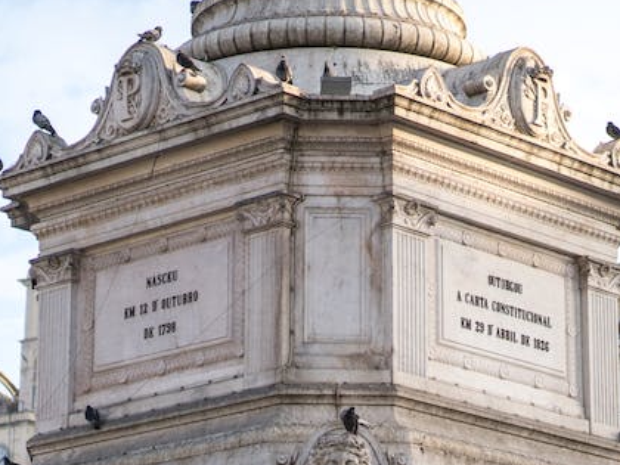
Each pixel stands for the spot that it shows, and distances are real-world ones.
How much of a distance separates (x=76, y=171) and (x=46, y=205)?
2.05 feet

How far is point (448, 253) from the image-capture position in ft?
71.8

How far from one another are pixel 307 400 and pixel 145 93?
3124 millimetres

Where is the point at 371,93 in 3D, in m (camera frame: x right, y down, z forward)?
(0.47, -1.07, 21.69)

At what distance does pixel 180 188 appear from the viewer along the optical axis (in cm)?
2226

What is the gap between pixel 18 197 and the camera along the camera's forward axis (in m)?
23.3

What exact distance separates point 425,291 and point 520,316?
1153 millimetres

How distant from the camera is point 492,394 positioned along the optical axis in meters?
21.9

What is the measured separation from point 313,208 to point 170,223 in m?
1.37

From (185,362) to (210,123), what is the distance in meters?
1.87

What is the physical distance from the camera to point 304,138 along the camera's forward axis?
21620 mm

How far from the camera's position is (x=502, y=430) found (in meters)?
21.7

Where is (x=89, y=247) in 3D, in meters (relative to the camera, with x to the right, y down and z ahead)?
(-1.80, 0.12, 22.91)

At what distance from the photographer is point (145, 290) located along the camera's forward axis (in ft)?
73.7

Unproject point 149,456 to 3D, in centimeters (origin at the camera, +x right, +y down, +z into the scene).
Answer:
(-123, 172, 2153)

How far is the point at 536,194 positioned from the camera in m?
22.7

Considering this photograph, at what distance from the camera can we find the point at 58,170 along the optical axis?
22.8 metres

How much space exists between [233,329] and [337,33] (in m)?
3.00
